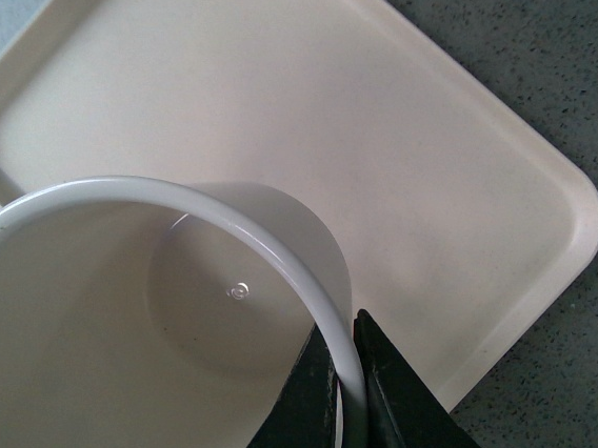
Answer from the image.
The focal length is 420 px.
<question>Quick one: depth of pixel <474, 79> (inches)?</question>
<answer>Its depth is about 8.4 inches.</answer>
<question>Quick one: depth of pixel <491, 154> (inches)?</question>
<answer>Its depth is about 8.6 inches.</answer>
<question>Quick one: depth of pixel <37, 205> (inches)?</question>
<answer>Its depth is about 3.0 inches.</answer>
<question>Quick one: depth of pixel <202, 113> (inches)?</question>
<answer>Its depth is about 9.1 inches.</answer>
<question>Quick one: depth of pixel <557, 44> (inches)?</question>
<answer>Its depth is about 8.7 inches.</answer>
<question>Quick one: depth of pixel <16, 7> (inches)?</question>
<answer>Its depth is about 9.6 inches.</answer>
